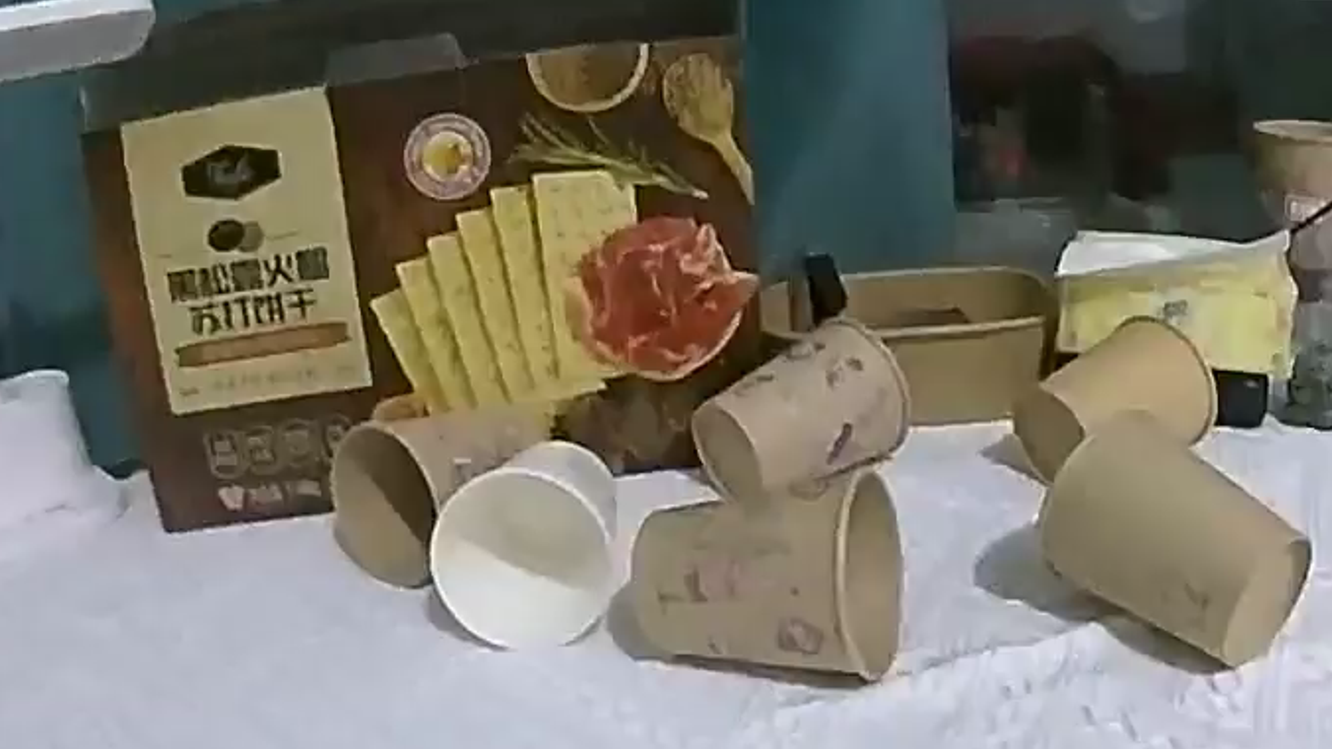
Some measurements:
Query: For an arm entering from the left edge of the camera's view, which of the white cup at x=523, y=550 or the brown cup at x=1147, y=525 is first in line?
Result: The white cup.
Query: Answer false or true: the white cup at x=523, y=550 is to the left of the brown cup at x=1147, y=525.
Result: True.
